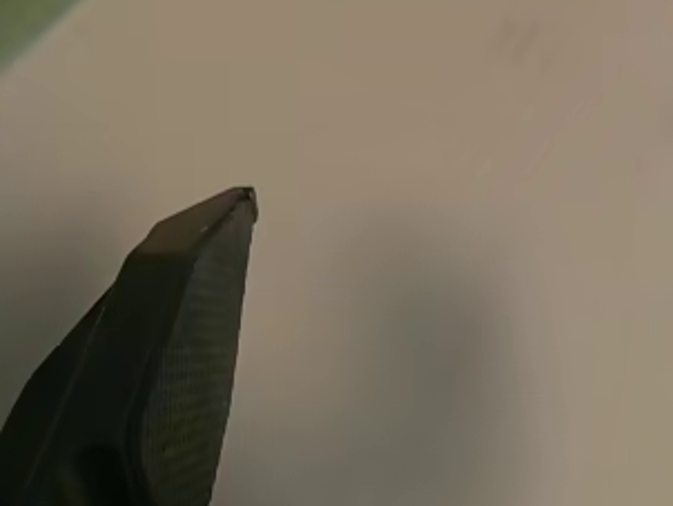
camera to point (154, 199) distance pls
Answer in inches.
approx. 8.5 in
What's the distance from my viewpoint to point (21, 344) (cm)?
approx. 19.6 cm
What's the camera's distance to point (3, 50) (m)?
approx. 0.227 m
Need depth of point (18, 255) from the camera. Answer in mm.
approx. 204 mm
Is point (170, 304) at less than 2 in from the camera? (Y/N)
N
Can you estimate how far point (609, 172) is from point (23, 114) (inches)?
approx. 6.0 in
